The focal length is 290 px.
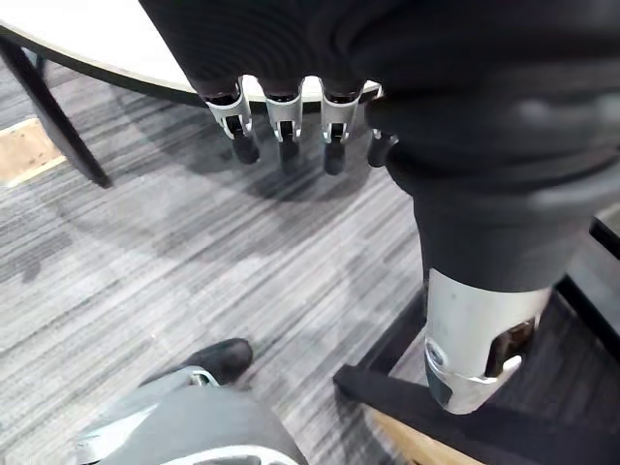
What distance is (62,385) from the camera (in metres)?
0.453

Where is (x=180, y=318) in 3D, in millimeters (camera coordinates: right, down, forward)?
(-246, 136, 523)

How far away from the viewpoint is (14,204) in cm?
50.7

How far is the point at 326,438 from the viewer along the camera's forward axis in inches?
20.75

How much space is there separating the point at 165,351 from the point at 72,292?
0.184 meters

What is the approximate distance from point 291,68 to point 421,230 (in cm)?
5.6

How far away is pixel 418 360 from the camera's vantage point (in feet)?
1.977

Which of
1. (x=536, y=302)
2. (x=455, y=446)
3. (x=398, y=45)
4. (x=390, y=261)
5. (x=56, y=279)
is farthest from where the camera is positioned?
(x=390, y=261)

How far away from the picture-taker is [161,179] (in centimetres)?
58.5

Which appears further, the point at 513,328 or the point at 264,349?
the point at 264,349

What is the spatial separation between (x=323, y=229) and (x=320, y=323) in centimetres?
20.1

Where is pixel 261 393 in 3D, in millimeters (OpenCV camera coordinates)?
(-102, 270, 521)

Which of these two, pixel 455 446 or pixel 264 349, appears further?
pixel 264 349

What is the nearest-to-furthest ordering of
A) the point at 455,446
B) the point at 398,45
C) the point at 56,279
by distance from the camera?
1. the point at 398,45
2. the point at 455,446
3. the point at 56,279

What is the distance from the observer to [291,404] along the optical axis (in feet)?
1.734

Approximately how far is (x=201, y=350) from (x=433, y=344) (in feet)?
1.669

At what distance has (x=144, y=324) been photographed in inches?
19.94

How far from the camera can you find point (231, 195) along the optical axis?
0.616 m

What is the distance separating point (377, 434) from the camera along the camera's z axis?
1.809ft

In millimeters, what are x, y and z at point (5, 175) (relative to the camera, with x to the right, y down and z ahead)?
(-560, -118, 515)

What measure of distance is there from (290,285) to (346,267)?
0.129 meters

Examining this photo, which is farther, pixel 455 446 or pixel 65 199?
pixel 65 199
